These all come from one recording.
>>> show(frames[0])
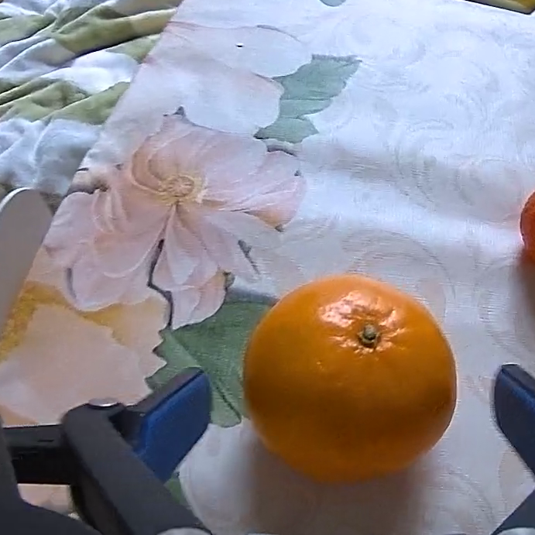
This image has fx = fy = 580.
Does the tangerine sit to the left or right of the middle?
right

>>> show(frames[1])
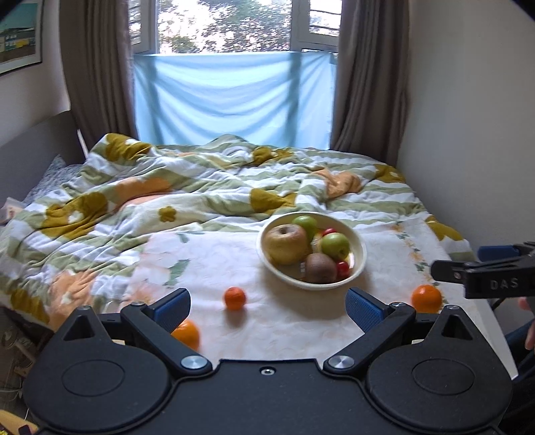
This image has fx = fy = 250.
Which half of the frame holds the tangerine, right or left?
right

